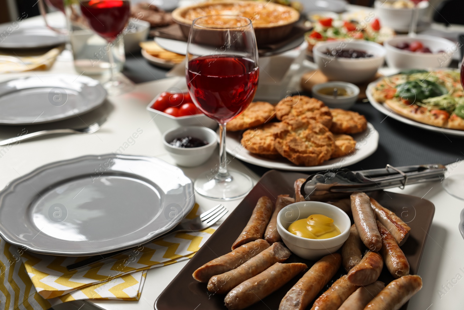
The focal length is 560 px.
Out of the white ceramic bowl at (312,244) and the white pizza plate at (284,164), closest to the camera is the white ceramic bowl.
From where the picture was taken, the wine glass at (221,88) is about 64.1 cm away.
The camera's distance to the metal serving tongs at (366,180) comes out to 64.3 cm.
Straight-line distance, the wine glass at (221,88) to the silver fork at (180,227): 16.3 cm.
The 3D distance between the grilled sausage at (248,269) and the metal serving tongs at (366,180) comes to 19.8 cm.
In this image, the depth of the silver fork at (180,227) is roughly 61.8 cm.
In this image, the depth of the grilled sausage at (248,269) is roughly 52.4 cm.
The depth gap between the surface at (370,241) and the farther surface at (158,203) is 8.7 cm.
